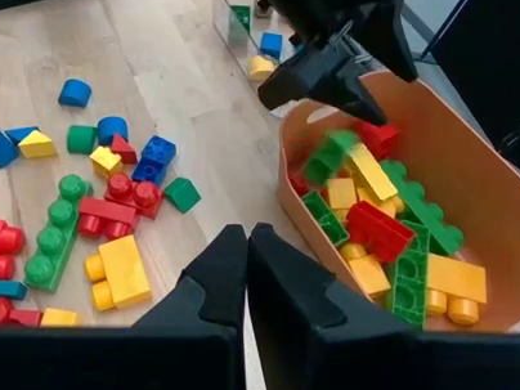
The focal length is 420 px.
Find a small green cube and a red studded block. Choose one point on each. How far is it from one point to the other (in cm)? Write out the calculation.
Small green cube: at (182, 191), depth ≈ 48.5 cm
Red studded block: at (138, 195), depth ≈ 46.3 cm
Gap across the image ≈ 4.7 cm
Depth gap = 48.5 - 46.3 = 2.2 cm
Straight-line distance = √(gap across the image² + depth gap²) = √(4.7² + 2.2²) = 5.2 cm
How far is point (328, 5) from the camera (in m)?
0.327
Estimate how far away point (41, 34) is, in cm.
63.1
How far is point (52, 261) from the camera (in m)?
0.425
